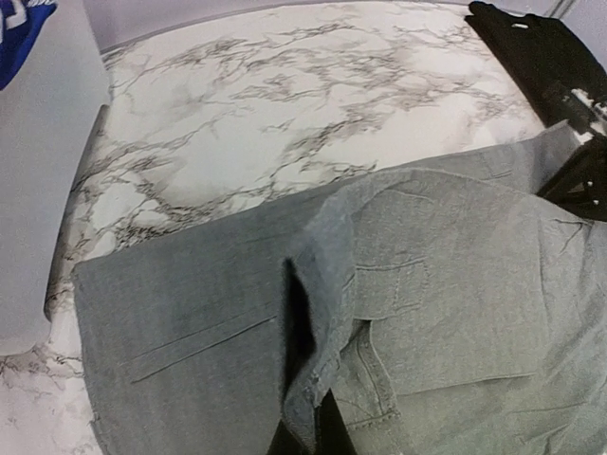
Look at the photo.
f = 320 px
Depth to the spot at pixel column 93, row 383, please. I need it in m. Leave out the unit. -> 0.208
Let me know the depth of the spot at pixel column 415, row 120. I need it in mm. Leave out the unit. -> 314
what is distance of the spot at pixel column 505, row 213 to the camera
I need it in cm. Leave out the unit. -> 25.0
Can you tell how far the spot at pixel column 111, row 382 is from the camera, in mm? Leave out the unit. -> 210
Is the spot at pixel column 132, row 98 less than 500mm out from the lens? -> Yes.
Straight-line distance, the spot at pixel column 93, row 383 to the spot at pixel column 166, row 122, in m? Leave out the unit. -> 0.256
